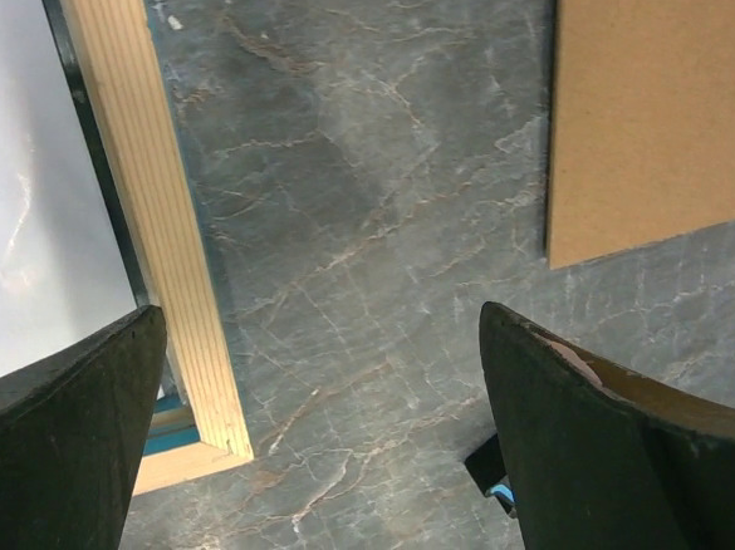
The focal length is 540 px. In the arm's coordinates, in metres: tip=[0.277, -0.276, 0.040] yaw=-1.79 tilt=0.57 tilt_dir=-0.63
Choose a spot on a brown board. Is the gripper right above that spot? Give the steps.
Brown board: pixel (701, 104)
Where the gripper would land: (296, 272)
Gap right in the picture ~ 0.143 m
Gap up in the picture ~ 0.050 m
Picture right, in the arm's axes = (cos(yaw), sin(yaw)) = (cos(-1.79), sin(-1.79)) = (-0.217, -0.976)
Picture up, in the arm's axes = (-sin(yaw), cos(yaw)) = (0.976, -0.217)
Move = gap right * picture right + gap up * picture up = 0.143 * (-0.217, -0.976) + 0.050 * (0.976, -0.217) = (0.018, -0.150) m
Target = tip + move = (0.277, -0.276) + (0.018, -0.150) = (0.295, -0.426) m
Length of the move = sqrt(0.018**2 + (-0.150)**2) = 0.151 m
Lined up (within 0.02 m)? 0.151 >= 0.02, so no
